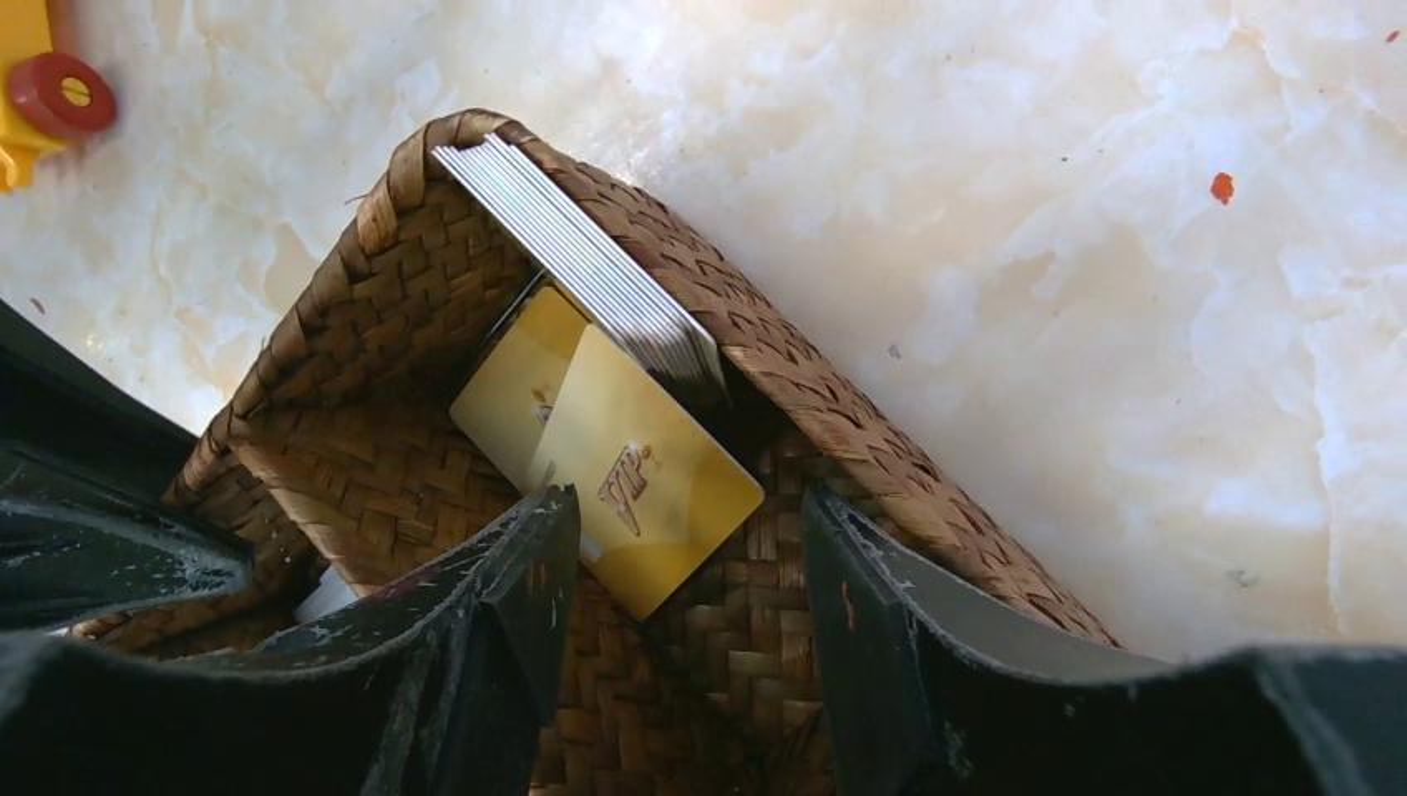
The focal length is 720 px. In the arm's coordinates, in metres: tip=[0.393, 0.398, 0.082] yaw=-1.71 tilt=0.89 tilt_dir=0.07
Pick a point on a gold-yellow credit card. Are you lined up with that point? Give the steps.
Gold-yellow credit card: pixel (666, 493)
Spot straight below the gripper: (711, 488)
Offset right in the picture ~ -0.012 m
Offset up in the picture ~ -0.002 m
Picture right, in the arm's axes = (cos(yaw), sin(yaw)) = (cos(-1.71), sin(-1.71)) = (-0.139, -0.990)
Picture up, in the arm's axes = (-sin(yaw), cos(yaw)) = (0.990, -0.139)
Move = offset right * picture right + offset up * picture up = -0.012 * (-0.139, -0.990) + (-0.002) * (0.990, -0.139) = (0.000, 0.012) m
New position = tip + move = (0.393, 0.398) + (0.000, 0.012) = (0.393, 0.410) m
Length of the move = sqrt(0.000**2 + 0.012**2) = 0.012 m
Lined up (within 0.02 m)? 0.012 < 0.02, so yes
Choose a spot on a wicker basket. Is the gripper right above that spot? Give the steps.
Wicker basket: pixel (334, 463)
Spot straight below the gripper: (711, 488)
Offset right in the picture ~ -0.090 m
Offset up in the picture ~ 0.006 m
Picture right, in the arm's axes = (cos(yaw), sin(yaw)) = (cos(-1.71), sin(-1.71)) = (-0.139, -0.990)
Picture up, in the arm's axes = (-sin(yaw), cos(yaw)) = (0.990, -0.139)
Move = offset right * picture right + offset up * picture up = -0.090 * (-0.139, -0.990) + 0.006 * (0.990, -0.139) = (0.018, 0.088) m
New position = tip + move = (0.393, 0.398) + (0.018, 0.088) = (0.411, 0.486) m
Length of the move = sqrt(0.018**2 + 0.088**2) = 0.090 m
Lined up (within 0.02 m)? 0.090 >= 0.02, so no
